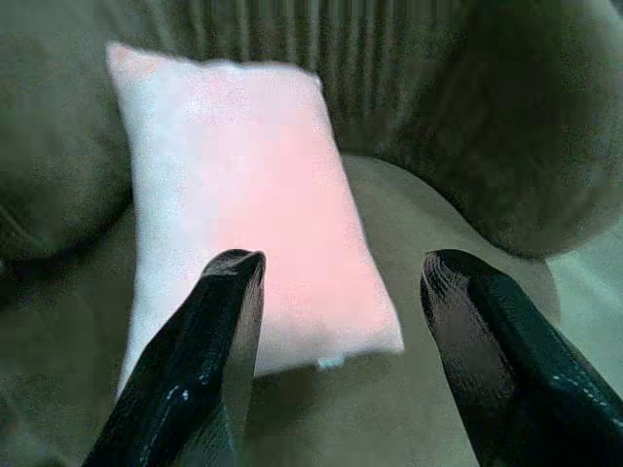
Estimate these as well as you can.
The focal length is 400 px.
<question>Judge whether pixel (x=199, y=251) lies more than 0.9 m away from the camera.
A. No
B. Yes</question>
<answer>A</answer>
